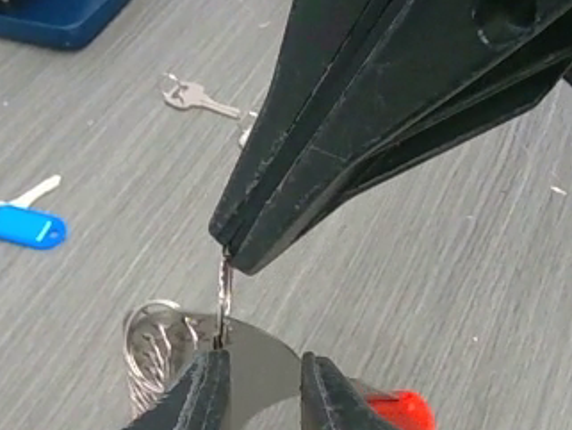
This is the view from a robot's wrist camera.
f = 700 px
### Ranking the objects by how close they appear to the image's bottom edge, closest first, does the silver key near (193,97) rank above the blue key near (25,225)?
No.

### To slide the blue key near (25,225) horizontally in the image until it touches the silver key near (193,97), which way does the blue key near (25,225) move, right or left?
Right.

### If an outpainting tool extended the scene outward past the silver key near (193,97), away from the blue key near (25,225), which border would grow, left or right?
Right.

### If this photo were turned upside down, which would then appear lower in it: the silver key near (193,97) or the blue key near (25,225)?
The silver key.

